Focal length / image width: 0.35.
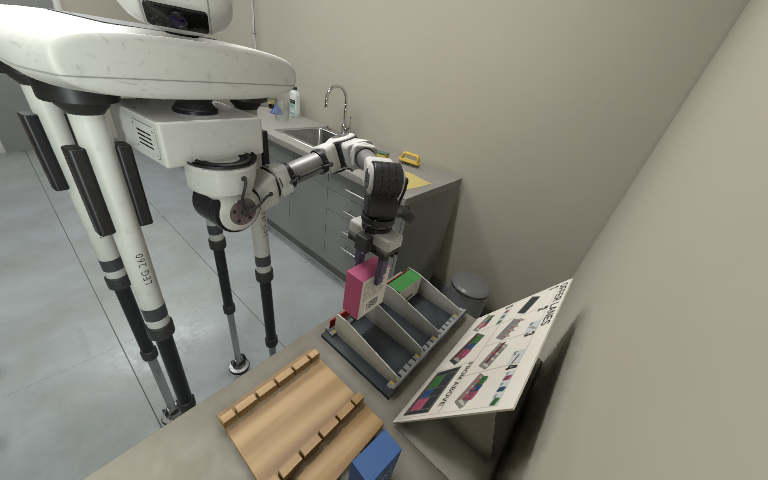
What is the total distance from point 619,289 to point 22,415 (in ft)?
6.96

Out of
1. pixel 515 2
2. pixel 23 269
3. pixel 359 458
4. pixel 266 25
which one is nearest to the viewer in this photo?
pixel 359 458

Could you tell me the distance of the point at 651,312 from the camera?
0.29 m

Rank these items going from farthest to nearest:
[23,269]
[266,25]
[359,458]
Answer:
[266,25] > [23,269] > [359,458]

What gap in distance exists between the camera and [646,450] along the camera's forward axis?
0.580ft

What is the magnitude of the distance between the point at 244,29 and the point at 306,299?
2.74m

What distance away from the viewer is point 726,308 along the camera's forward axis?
18.0 cm

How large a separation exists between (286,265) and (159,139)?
1.86 m

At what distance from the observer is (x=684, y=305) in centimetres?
23.3

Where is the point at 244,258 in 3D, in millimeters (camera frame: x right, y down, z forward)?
(-1090, 145, 2262)

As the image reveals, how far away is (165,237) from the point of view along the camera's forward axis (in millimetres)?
2328

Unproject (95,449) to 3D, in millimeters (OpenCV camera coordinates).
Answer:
(-1144, 831, 1148)

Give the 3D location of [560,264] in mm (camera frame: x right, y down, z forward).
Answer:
(1008, 140, 1653)

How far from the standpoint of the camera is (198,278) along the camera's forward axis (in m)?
2.01

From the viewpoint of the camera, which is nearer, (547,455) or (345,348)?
(547,455)

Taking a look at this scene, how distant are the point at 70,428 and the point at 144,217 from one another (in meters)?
1.28

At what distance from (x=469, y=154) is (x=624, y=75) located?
765 mm

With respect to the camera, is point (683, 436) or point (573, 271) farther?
point (573, 271)

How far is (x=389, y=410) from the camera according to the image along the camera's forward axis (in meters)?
0.62

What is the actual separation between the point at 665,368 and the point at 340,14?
2577mm

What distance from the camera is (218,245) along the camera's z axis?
3.557 ft

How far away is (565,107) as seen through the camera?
4.626ft

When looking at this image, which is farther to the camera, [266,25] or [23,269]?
[266,25]
